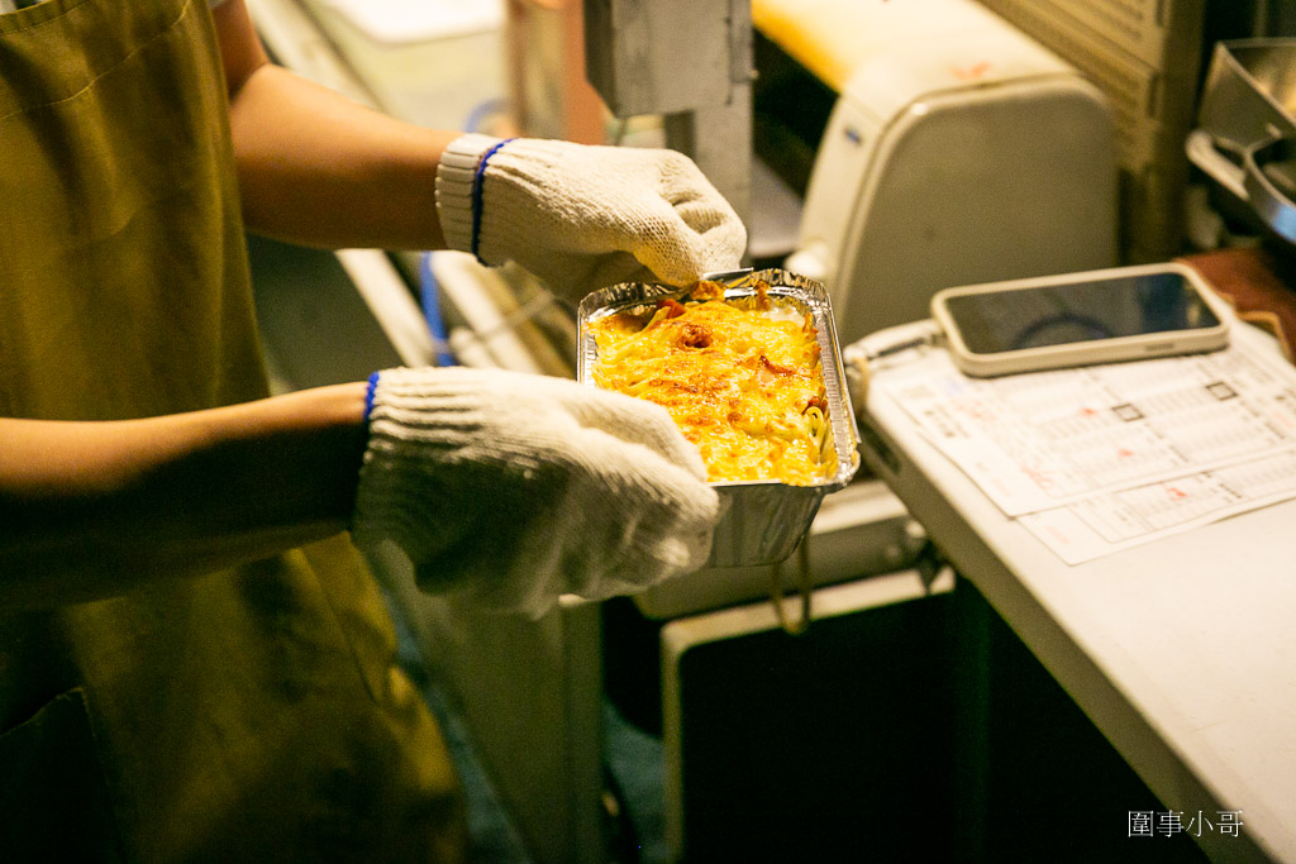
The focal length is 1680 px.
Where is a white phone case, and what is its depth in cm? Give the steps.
Location: (1087, 345)
Edges: (946, 335), (1230, 315)
Size in the image = sqrt((1230 - 946)**2 + (335 - 315)**2) = 285 px
Physical size ~ 17.6 cm
Distance = focal length * physical size / size in the image = 1680 * 17.6 / 285 = 103.7 cm
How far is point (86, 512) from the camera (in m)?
0.729
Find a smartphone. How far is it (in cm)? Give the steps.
Location: (1080, 320)
Edges: (942, 328), (1225, 310)
Size in the image = sqrt((1225 - 942)**2 + (328 - 310)**2) = 284 px
Physical size ~ 17.9 cm
Distance = focal length * physical size / size in the image = 1680 * 17.9 / 284 = 105.9 cm
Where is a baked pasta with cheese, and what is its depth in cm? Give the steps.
Location: (724, 378)
Edges: (610, 314), (833, 467)
Size in the image = sqrt((833 - 610)**2 + (467 - 314)**2) = 270 px
Physical size ~ 13.6 cm
Distance = focal length * physical size / size in the image = 1680 * 13.6 / 270 = 84.6 cm
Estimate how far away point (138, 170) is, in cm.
89.7
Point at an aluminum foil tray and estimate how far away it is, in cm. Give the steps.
Location: (756, 500)
Edges: (686, 290), (803, 534)
Size in the image = sqrt((803 - 686)**2 + (534 - 290)**2) = 271 px
Physical size ~ 12.9 cm
Distance = focal length * physical size / size in the image = 1680 * 12.9 / 271 = 80.0 cm
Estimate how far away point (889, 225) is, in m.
1.153
